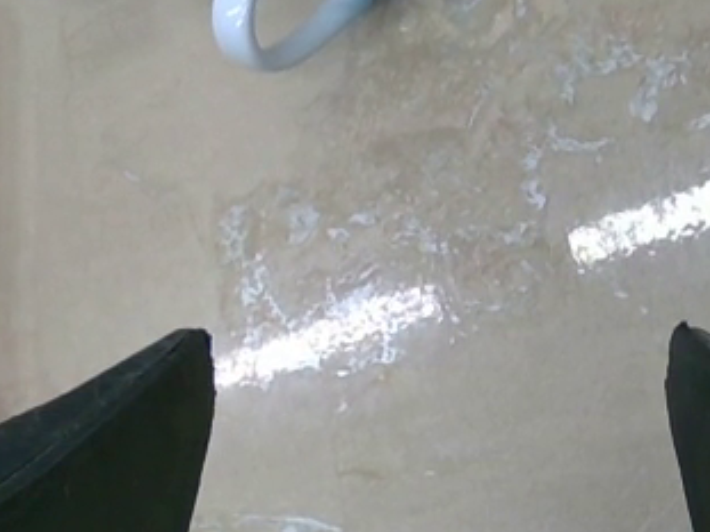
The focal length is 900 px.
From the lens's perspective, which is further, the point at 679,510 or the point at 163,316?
the point at 163,316

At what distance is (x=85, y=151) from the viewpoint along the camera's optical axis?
0.412m

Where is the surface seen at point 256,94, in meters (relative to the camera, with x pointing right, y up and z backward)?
(-0.040, 0.070, -0.373)

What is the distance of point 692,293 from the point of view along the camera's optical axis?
11.53 inches

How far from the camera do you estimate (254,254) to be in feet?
1.214

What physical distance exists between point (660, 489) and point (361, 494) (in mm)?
112

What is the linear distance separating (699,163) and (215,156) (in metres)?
0.195

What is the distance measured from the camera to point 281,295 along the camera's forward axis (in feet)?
1.193

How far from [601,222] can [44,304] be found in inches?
9.93

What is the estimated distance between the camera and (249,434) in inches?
14.47

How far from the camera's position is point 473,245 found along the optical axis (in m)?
0.328

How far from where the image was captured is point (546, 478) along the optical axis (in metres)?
0.313

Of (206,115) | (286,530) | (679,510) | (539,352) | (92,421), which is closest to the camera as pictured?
(92,421)

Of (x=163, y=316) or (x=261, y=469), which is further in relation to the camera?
(x=163, y=316)

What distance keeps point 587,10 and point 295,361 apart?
17.4cm

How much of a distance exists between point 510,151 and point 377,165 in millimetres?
53

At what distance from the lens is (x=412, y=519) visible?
335 mm

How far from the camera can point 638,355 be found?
300 mm

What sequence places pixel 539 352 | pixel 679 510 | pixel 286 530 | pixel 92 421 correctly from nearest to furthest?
1. pixel 92 421
2. pixel 679 510
3. pixel 539 352
4. pixel 286 530

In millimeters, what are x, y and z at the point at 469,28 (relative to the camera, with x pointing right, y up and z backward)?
(43, 89, -332)

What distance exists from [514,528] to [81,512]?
0.799 feet

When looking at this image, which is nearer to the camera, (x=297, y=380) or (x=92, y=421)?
(x=92, y=421)

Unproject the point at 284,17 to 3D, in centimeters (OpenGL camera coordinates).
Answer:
(-2.8, 10.2, -36.9)
